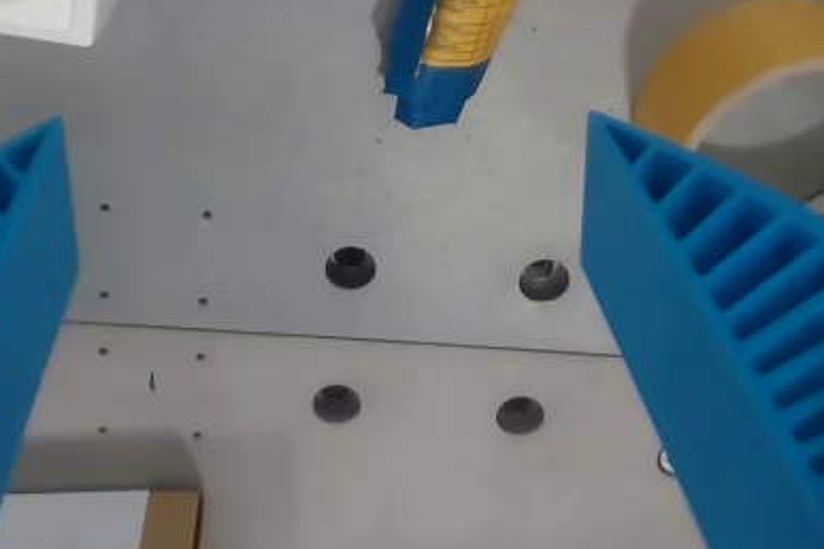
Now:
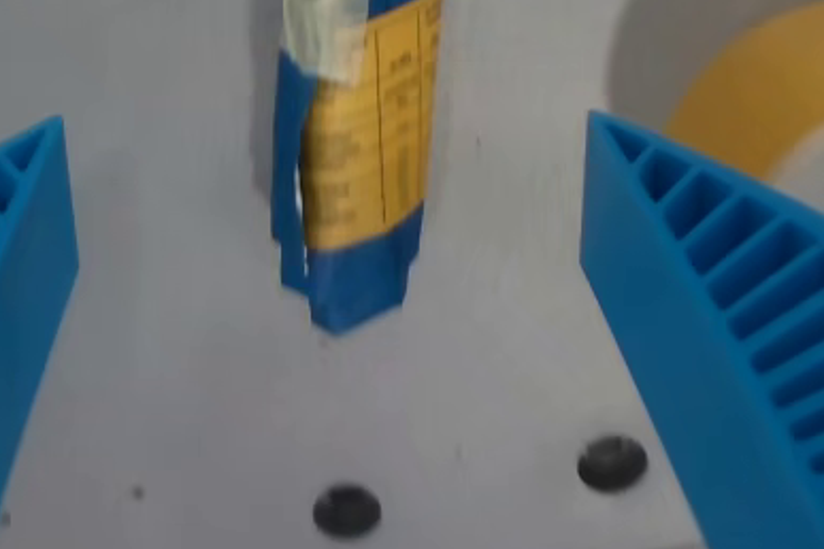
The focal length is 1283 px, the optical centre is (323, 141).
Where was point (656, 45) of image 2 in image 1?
out of view
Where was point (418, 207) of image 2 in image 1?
[488, 59]
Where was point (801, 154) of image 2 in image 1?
[756, 83]
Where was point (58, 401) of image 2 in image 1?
[177, 133]
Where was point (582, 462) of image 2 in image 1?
[522, 277]
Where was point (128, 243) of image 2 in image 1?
[270, 33]
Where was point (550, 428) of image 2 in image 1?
[510, 245]
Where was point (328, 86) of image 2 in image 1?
out of view
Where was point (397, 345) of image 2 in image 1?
[427, 158]
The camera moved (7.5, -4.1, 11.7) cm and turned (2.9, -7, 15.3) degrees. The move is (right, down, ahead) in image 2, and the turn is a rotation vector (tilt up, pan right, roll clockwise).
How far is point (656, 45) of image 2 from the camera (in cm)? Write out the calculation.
Match in image 1: out of view, so can't triangulate
Estimated depth ≈ 29.3 cm
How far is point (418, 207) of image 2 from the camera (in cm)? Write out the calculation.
Match in image 1: (488, 59)
Lens distortion: small
Without the rotation = (488, 59) rotated by (-2.9, 7, -15.3) degrees = (628, 60)
Disparity in x = 628 − 418 = 210 px
Pixels from centre = 628 − 323 = 305 px
Depth = (focal length × move right − pixels from centre × move ahead) ÷ disparity = (1283 × 7.5 − 305 × 11.7) ÷ 210 = (9622.5 − 3568.5) ÷ 210 = 6054 ÷ 210 = 28.8 cm
